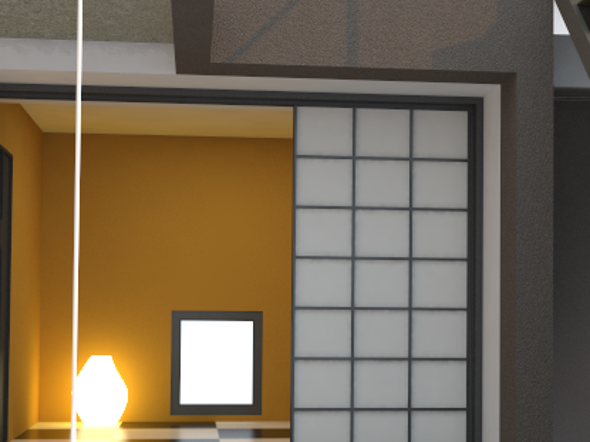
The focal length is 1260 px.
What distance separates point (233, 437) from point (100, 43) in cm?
295

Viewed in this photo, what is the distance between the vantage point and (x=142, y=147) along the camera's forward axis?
913 centimetres

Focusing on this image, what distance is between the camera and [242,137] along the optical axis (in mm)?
9191

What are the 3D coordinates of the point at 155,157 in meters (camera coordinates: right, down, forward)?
(-1.00, -0.46, 9.14)

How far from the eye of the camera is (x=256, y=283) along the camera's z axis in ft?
29.9

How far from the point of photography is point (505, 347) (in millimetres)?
5925

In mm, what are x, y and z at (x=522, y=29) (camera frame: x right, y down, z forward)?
(1059, -892, 5838)

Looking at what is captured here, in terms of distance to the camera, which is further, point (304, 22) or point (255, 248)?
point (255, 248)

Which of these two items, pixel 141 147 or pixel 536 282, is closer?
pixel 536 282

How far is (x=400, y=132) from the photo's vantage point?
655 centimetres

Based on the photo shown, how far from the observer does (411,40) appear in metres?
5.79

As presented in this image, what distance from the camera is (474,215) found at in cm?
649

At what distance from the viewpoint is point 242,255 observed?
913 centimetres

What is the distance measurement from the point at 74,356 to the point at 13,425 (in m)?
5.75

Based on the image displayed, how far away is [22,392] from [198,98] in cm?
267

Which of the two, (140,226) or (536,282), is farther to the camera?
(140,226)

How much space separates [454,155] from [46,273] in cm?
364

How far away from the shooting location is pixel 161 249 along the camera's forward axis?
9.09 metres

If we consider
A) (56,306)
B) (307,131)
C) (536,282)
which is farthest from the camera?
(56,306)

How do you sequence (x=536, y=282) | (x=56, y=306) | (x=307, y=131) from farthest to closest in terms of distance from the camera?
(x=56, y=306) > (x=307, y=131) > (x=536, y=282)

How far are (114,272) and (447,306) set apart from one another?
10.8 feet

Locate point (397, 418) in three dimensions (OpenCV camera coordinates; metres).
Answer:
(0.53, 1.02, 6.44)

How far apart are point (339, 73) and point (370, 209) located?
0.89m
